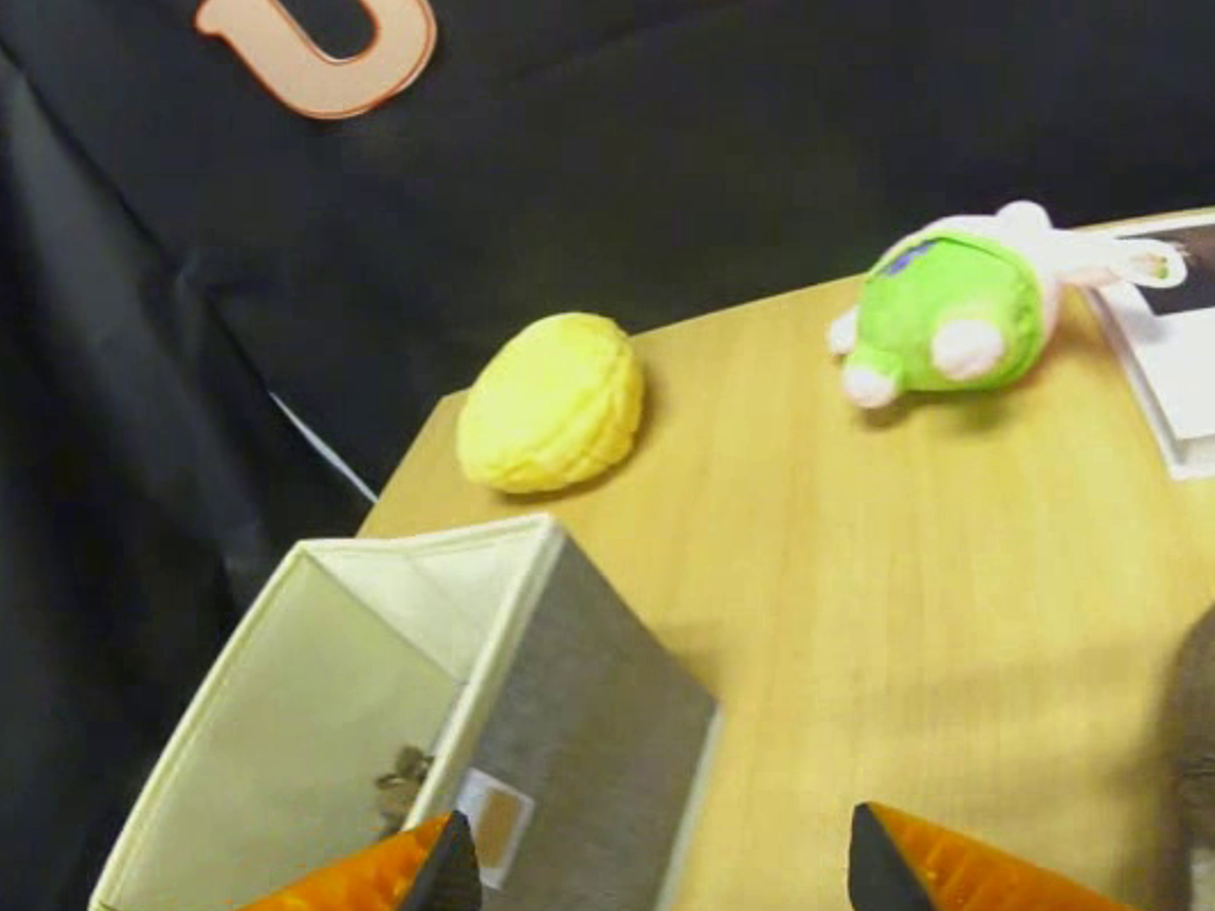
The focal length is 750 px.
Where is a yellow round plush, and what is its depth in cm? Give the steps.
Pixel: (558, 389)
Endpoints: (464, 402), (642, 402)
Span in the image = 642 - 464 = 178 px
Physical span ~ 14.0 cm
Distance = focal length * physical span / span in the image = 750 * 14.0 / 178 = 59.0 cm
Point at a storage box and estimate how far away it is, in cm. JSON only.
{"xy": [457, 647], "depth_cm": 39.2}
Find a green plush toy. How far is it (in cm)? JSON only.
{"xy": [944, 332], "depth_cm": 37.8}
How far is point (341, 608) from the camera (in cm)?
37.5
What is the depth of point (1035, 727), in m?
0.296
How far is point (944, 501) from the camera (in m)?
0.412
